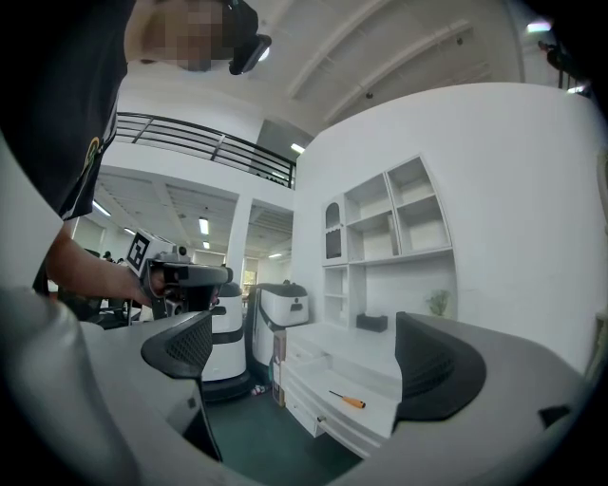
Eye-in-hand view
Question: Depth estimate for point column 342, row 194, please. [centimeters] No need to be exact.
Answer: Roughly 127 centimeters.

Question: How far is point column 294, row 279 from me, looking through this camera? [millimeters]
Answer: Roughly 2142 millimeters.

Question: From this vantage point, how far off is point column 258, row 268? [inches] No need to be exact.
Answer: Roughly 246 inches.

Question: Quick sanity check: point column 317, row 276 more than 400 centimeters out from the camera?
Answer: No.

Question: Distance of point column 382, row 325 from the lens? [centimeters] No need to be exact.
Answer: Roughly 88 centimeters.

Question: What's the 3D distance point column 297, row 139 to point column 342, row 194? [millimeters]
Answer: Roughly 3517 millimeters.

